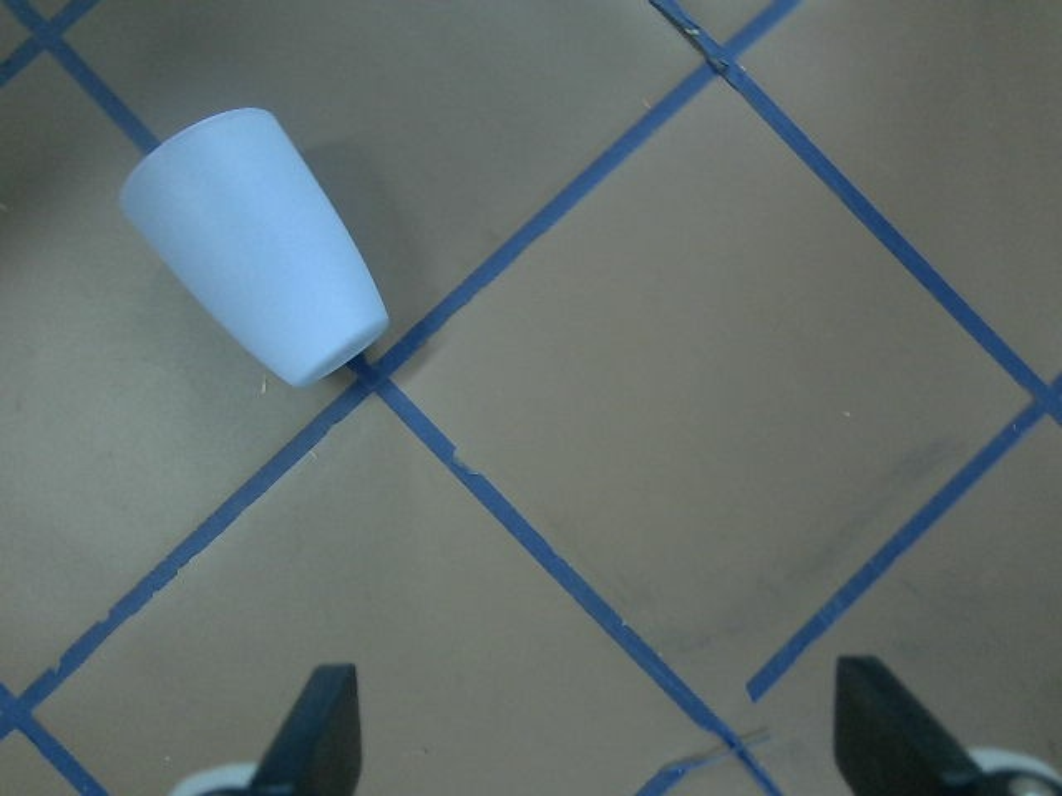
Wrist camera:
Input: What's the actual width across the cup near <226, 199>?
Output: Approximately 2.8 in.
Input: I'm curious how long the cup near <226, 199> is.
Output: Maybe 4.4 in.
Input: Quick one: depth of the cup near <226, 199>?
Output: Estimated at 12.5 in.
